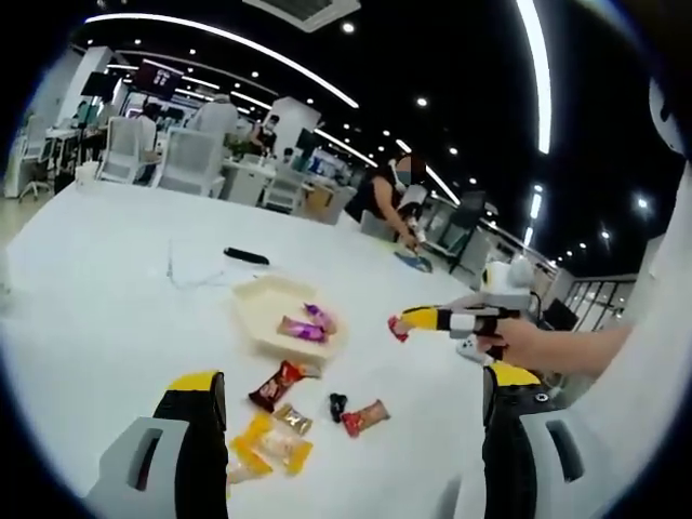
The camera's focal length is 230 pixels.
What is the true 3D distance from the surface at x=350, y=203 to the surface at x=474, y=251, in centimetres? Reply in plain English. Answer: A straight line from the surface at x=350, y=203 to the surface at x=474, y=251 would be 458.9cm long.
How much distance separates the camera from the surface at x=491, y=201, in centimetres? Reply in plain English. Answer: Looking through the camera, the surface at x=491, y=201 is about 496.4cm away.
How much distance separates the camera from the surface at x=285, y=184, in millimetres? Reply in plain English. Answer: From where the picture was taken, the surface at x=285, y=184 is about 2870mm away.
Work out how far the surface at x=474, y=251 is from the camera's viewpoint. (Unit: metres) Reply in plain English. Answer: Relative to the camera, the surface at x=474, y=251 sits at a depth of 5.117m.
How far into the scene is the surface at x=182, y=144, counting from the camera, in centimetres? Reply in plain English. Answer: In this image, the depth of the surface at x=182, y=144 is roughly 112.5cm.
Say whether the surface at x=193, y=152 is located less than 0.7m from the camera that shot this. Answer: no
